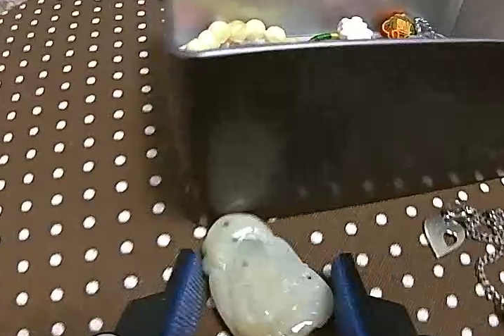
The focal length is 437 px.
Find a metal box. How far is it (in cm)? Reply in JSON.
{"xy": [375, 120], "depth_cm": 11.3}
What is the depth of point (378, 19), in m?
0.202
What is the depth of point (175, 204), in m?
0.141
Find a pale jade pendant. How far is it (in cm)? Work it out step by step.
Position in the image: (268, 291)
Endpoints: (221, 320), (293, 249)
Size in pixels = sqrt((293 - 221)^2 + (320 - 249)^2) = 101 px
True size: about 2.8 cm
Depth = focal length * true size / size in pixels = 437 * 2.8 / 101 = 12.1 cm
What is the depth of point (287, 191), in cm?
13.1
